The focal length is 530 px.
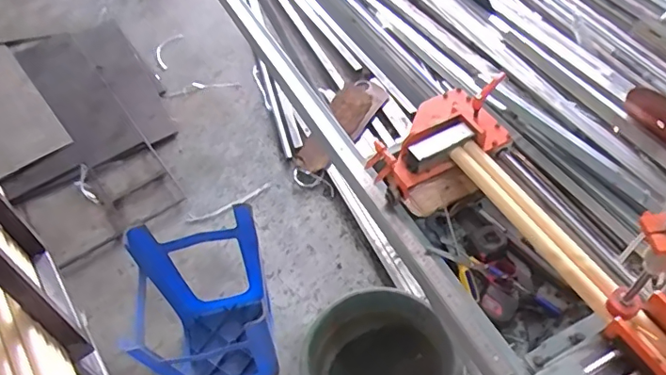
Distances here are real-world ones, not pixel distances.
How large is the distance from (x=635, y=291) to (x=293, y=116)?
1.616 metres

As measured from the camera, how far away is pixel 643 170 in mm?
1722

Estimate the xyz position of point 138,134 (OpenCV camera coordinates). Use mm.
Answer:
(-823, -225, 2260)

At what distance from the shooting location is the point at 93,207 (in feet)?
6.571

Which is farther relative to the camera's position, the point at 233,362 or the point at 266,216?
the point at 266,216

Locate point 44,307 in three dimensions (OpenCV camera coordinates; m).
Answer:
(-0.559, 0.232, 1.034)

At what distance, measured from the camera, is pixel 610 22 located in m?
2.265

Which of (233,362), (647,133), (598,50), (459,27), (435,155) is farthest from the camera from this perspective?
(459,27)

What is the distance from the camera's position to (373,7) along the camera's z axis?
99.96 inches

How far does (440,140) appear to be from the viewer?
3.314 feet

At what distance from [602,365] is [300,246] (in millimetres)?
1174

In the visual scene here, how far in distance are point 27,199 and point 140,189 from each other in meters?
0.477

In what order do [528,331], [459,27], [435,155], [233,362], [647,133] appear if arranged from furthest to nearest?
[459,27] > [647,133] > [233,362] > [435,155] > [528,331]

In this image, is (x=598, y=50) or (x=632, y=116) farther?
(x=598, y=50)

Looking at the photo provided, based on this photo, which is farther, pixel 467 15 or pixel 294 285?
pixel 467 15

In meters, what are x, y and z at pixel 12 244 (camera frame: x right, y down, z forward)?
(-0.783, 0.139, 1.304)

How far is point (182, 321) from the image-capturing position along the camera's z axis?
1627 mm

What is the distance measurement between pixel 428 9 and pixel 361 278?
1463 mm

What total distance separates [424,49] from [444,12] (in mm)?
261

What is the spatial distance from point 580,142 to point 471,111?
0.932 meters

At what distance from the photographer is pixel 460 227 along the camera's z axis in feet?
3.406

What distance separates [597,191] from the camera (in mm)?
1781

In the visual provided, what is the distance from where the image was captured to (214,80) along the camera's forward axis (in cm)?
245.2
